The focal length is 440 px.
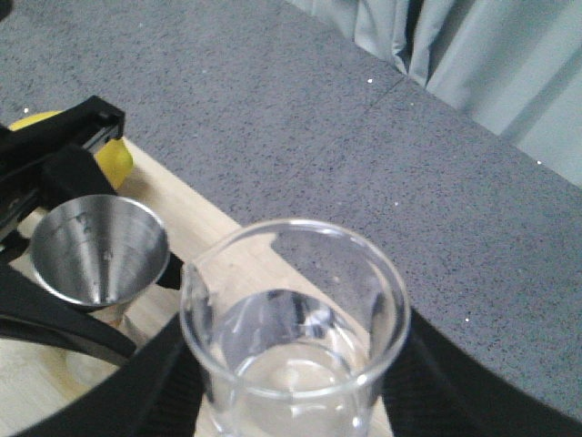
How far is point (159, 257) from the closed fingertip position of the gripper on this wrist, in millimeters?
78

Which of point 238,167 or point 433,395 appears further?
point 238,167

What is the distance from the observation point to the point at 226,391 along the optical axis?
0.088m

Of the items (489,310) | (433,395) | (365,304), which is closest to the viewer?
(433,395)

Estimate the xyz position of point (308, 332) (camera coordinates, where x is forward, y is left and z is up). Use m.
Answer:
(0.123, -0.004, -0.034)

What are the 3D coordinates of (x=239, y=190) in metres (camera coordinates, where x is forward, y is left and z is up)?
(0.391, 0.048, 0.016)

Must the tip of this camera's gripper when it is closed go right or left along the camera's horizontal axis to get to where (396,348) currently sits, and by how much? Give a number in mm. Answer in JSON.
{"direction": "right", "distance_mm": 21}

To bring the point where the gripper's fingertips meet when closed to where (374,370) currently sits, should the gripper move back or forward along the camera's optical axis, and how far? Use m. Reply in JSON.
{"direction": "back", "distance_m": 0.024}

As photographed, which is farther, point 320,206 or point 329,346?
point 320,206

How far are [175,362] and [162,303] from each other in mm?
226

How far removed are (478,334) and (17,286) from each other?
33.4cm

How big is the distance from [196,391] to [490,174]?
461 mm

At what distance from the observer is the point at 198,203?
1.149 feet

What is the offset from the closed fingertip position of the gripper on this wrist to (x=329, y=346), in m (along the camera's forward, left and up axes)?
(0.005, -0.009, -0.006)

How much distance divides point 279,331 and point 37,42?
0.442 meters

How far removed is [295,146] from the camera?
440 mm

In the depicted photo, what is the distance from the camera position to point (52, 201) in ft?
0.610

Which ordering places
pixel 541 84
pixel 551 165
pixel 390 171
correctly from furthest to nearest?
pixel 551 165, pixel 541 84, pixel 390 171

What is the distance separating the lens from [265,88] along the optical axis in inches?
18.81

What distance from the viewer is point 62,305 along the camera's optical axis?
159 millimetres

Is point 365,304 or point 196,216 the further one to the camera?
point 196,216

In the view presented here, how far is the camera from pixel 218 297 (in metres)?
0.109

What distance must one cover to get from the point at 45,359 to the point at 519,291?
0.376 meters

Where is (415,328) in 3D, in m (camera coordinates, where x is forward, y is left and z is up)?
(0.094, -0.025, -0.025)

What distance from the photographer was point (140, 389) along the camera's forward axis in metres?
0.074

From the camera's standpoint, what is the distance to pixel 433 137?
49.9 cm

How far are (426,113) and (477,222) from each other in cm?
15.1
